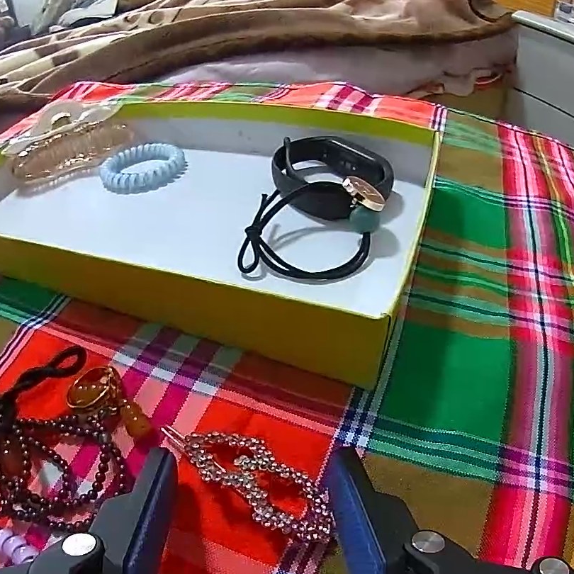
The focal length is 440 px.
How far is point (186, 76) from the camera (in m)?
0.50
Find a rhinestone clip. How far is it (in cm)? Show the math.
Location: (260, 478)
Endpoints: (238, 496), (272, 450)
Size in pixels = √((272 − 238)² + (496 − 450)²) = 57 px
Actual size ≈ 1.7 cm
Distance from the camera = focal length × actual size ÷ size in pixels = 440 × 1.7 ÷ 57 = 13.1 cm
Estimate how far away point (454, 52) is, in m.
0.57
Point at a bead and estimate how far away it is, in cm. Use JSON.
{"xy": [302, 244], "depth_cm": 18.6}
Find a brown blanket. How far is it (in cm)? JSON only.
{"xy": [182, 32], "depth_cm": 51.4}
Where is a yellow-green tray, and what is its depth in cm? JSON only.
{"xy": [175, 294], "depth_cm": 14.2}
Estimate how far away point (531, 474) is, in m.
0.11
